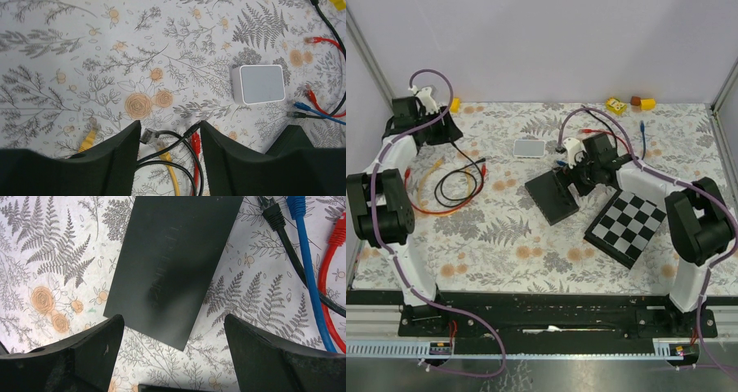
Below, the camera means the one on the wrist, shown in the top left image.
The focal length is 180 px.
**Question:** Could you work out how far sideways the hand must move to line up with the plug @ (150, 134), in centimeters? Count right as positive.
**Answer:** -3.3

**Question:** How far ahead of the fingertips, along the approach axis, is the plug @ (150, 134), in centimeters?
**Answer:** 4.6

